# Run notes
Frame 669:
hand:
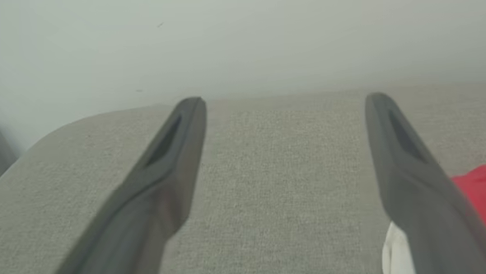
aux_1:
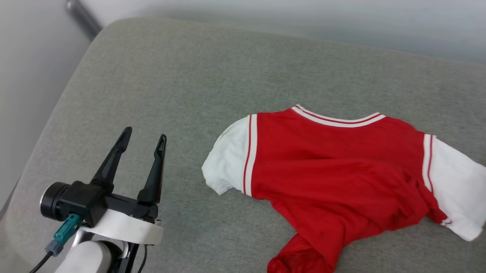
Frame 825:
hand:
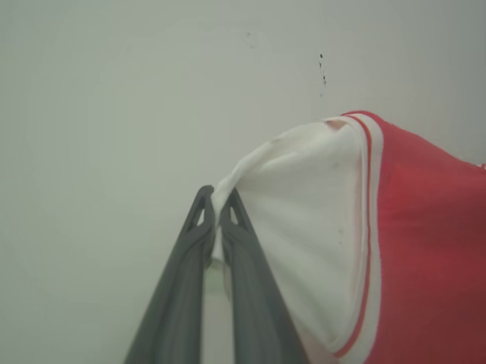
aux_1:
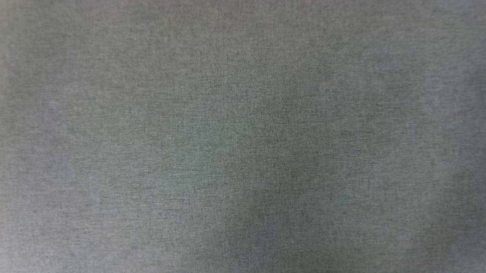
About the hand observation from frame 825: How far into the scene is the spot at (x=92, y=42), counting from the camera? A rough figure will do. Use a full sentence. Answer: Relative to the camera, the spot at (x=92, y=42) sits at a depth of 27 cm.
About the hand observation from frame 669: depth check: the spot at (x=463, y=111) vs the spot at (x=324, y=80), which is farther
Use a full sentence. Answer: Checking the spot at (x=463, y=111) against the spot at (x=324, y=80), the farther from the camera turns out to be the spot at (x=324, y=80).
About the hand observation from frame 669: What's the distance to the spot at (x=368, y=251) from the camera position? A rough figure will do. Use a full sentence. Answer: The range from the camera to the spot at (x=368, y=251) is 27 cm.
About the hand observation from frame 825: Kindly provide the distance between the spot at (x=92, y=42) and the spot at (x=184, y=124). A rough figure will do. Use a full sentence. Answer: As the crow flies, the spot at (x=92, y=42) to the spot at (x=184, y=124) is 15 cm.
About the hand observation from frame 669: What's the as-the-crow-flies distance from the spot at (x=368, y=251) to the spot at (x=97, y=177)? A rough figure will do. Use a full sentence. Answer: A string stretched from the spot at (x=368, y=251) to the spot at (x=97, y=177) would measure 26 cm.
